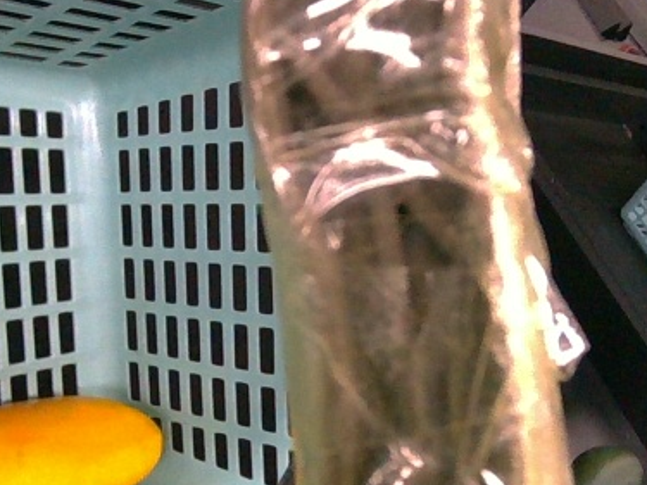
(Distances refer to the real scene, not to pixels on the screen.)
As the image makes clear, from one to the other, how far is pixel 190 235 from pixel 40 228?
0.072m

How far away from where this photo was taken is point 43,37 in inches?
10.97

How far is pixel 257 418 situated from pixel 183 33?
0.520ft

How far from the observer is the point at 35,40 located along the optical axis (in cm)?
27.2

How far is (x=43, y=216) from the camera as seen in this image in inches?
12.39

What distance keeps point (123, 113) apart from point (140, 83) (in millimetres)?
32

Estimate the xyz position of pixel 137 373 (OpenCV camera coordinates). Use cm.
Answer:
(-9.2, 6.5, 33.5)

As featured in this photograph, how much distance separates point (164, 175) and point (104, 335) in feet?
0.293

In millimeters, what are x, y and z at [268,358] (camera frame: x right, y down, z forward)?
(-23, 48, 284)

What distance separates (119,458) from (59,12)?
0.597ft

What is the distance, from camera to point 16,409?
0.287m

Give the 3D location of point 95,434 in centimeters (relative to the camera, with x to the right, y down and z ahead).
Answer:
(-9.9, 8.3, 29.0)

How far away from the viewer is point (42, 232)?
0.314 meters

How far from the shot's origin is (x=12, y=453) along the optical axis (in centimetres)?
26.6

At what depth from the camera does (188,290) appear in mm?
309

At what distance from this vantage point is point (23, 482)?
10.39 inches

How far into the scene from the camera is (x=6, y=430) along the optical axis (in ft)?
0.895

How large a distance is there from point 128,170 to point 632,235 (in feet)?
2.983
